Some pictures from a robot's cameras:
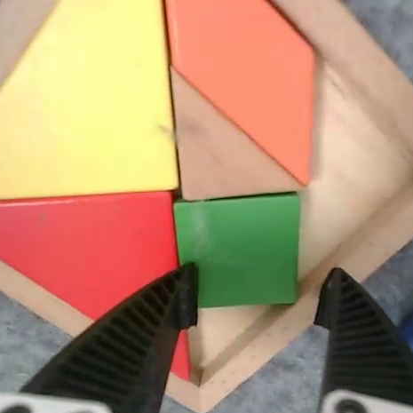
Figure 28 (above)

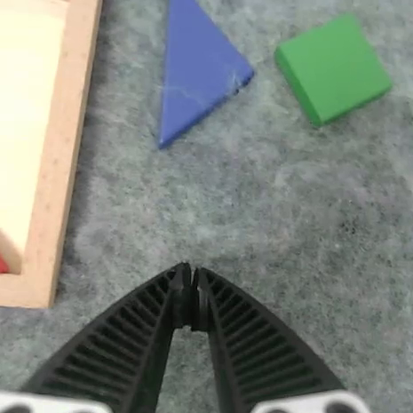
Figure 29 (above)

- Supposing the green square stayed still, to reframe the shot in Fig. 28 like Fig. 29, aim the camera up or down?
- down
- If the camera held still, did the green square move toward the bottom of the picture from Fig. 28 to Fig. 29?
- no
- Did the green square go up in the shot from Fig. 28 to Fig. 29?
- yes
